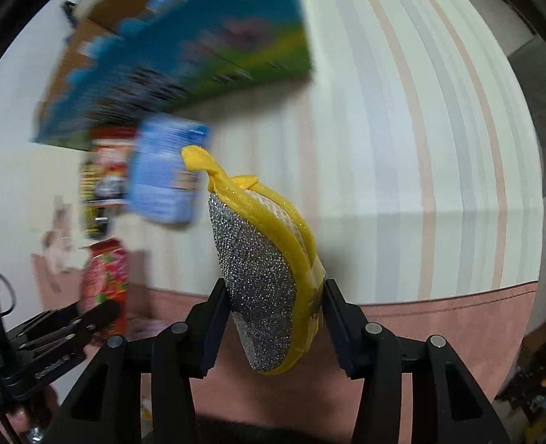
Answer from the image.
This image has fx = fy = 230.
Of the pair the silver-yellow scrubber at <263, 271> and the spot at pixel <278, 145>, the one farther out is the spot at pixel <278, 145>.
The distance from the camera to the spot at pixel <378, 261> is 16.5 centimeters.
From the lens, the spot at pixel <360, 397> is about 17.3 centimeters away.
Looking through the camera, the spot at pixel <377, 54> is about 14.9 centimeters away.
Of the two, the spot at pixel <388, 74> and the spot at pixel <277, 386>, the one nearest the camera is the spot at pixel <388, 74>.
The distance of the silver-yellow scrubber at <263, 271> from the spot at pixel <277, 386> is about 18.7 centimeters.
